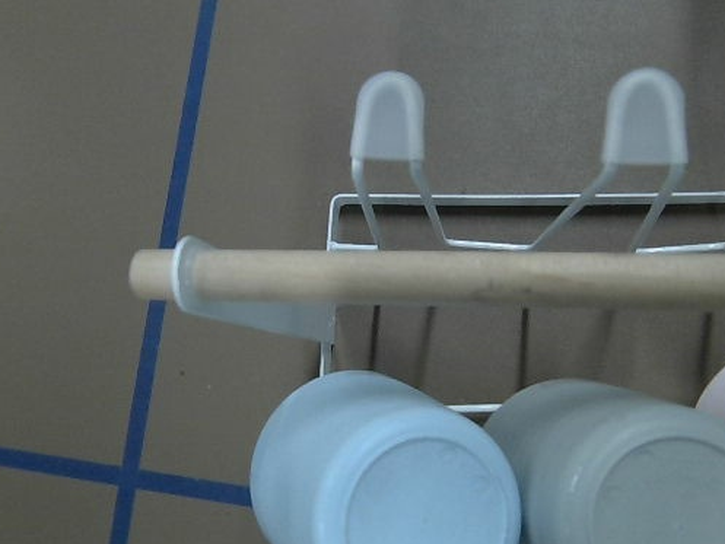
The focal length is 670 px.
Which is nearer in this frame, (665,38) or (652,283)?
(652,283)

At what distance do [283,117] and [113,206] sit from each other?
4.22 inches

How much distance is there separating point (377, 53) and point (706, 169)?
0.575ft

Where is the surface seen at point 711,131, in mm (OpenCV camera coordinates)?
(167, -67, 322)

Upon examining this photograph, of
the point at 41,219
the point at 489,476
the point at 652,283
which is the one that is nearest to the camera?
the point at 652,283

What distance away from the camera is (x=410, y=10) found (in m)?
0.36

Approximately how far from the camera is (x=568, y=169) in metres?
0.33

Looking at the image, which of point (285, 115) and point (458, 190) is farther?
point (285, 115)

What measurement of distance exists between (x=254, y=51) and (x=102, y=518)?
262 millimetres

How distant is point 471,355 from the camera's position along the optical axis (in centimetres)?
32.4

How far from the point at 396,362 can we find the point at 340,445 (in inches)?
6.30

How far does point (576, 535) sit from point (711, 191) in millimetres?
222

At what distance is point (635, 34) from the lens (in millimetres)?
337

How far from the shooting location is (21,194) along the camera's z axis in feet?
1.28

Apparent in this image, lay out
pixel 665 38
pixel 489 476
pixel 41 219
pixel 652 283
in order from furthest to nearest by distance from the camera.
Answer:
pixel 41 219 > pixel 665 38 > pixel 489 476 > pixel 652 283

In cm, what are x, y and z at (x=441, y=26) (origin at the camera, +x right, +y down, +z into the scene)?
(4.1, -12.9, 35.7)

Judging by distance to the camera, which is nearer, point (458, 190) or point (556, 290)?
point (556, 290)

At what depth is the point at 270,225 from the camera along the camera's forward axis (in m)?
0.36

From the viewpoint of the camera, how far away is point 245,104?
372 millimetres

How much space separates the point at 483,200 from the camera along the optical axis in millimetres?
330

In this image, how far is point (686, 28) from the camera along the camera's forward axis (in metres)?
0.33

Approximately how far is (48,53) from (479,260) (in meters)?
0.35

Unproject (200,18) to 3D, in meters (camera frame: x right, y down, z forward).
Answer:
(-0.091, -0.143, 0.387)
